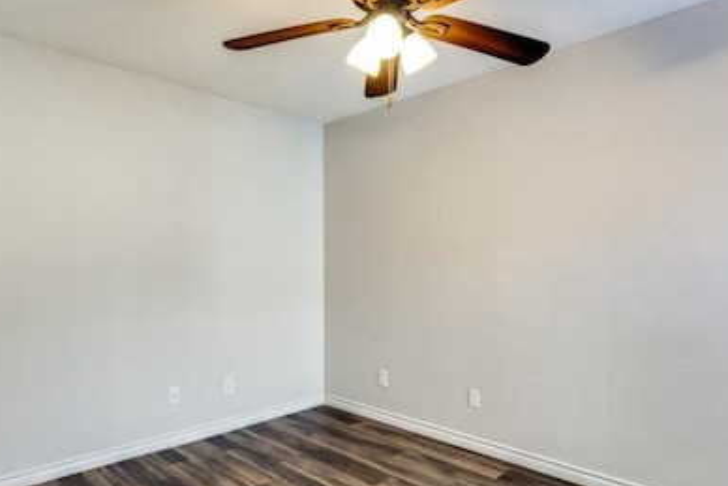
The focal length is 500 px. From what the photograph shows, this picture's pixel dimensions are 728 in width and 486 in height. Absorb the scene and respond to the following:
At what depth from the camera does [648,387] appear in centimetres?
247

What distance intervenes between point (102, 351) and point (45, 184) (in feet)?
3.33

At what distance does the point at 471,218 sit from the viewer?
324 centimetres

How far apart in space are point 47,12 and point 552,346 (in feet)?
10.3

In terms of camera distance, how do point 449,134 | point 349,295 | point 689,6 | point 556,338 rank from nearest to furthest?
1. point 689,6
2. point 556,338
3. point 449,134
4. point 349,295

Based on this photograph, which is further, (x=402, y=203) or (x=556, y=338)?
(x=402, y=203)

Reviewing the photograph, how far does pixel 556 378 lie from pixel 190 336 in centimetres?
236

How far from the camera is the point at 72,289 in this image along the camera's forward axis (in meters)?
2.84

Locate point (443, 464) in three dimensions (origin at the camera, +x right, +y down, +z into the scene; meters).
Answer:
(0.49, 1.36, 2.99)

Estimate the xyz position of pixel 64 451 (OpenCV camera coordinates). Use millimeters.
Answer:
(-1712, 1195, 2777)

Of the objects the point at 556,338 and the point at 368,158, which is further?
the point at 368,158

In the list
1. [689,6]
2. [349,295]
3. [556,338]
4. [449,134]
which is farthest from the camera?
[349,295]

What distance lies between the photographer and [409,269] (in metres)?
3.59

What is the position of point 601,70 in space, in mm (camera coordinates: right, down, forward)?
(1271, -919, 2701)

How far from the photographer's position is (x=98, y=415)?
115 inches

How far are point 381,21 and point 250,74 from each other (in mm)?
1618

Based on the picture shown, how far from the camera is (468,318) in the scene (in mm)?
3239

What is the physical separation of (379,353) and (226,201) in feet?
5.30

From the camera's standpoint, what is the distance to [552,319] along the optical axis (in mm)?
2846

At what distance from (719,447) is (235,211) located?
3171mm

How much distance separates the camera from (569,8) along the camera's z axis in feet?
7.86

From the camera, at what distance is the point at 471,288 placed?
3.23 metres

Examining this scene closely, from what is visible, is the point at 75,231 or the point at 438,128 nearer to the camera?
the point at 75,231
